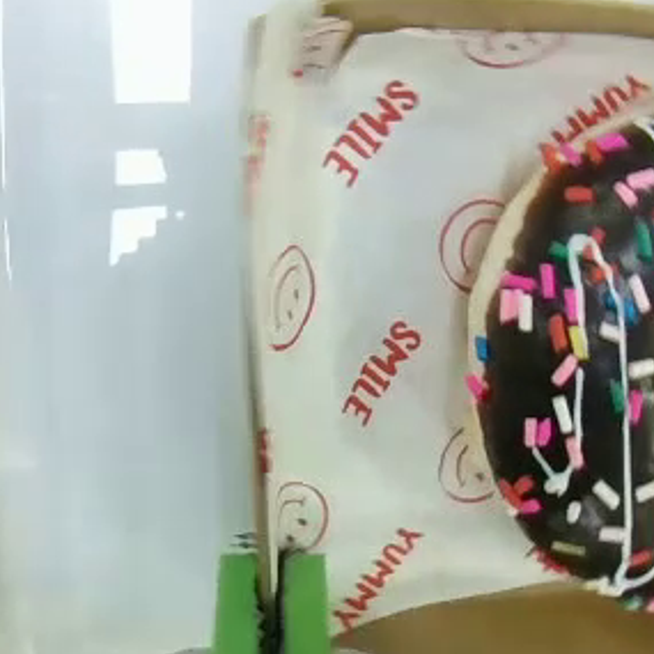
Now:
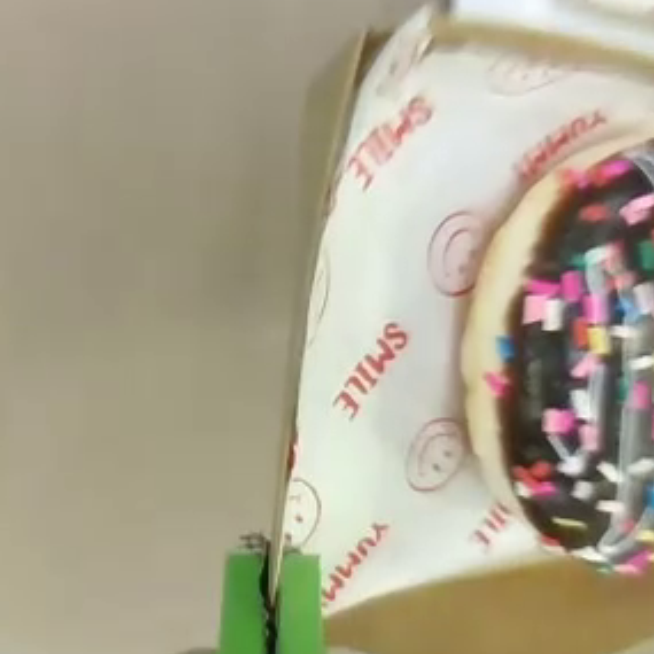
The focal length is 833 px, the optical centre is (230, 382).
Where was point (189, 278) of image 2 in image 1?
out of view
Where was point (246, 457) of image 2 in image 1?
out of view
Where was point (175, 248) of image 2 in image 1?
out of view
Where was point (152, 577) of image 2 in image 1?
out of view
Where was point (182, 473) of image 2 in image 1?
out of view
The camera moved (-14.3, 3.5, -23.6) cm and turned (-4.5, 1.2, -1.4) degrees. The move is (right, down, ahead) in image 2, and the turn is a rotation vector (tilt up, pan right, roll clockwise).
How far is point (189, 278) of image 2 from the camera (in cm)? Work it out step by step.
Match in image 1: out of view, so can't triangulate
Estimated depth: about 38.9 cm
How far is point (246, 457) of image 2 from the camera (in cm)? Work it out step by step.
Match in image 1: out of view, so can't triangulate
Estimated depth: about 42.8 cm
